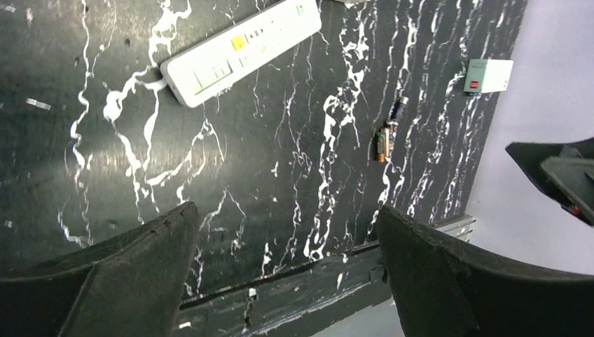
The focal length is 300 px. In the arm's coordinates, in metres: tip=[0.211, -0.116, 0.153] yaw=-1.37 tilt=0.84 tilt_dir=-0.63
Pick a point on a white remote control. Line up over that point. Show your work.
White remote control: at (211, 66)
Spot straight below the gripper: (180, 147)
Offset right in the image ≈ 0.023 m
Offset up in the image ≈ 0.064 m
Image right, in the arm's axes = (cos(yaw), sin(yaw)) = (cos(-1.37), sin(-1.37)) = (0.199, -0.980)
Image up, in the arm's axes = (-sin(yaw), cos(yaw)) = (0.980, 0.199)
Move = offset right · image right + offset up · image up = 0.023 · (0.199, -0.980) + 0.064 · (0.980, 0.199) = (0.067, -0.010) m
Target = tip + move = (0.211, -0.116) + (0.067, -0.010) = (0.278, -0.126) m
Distance to move = √(0.067² + (-0.010)²) = 0.068 m
Lined up already (within 0.02 m)? 0.068 ≥ 0.02, so no
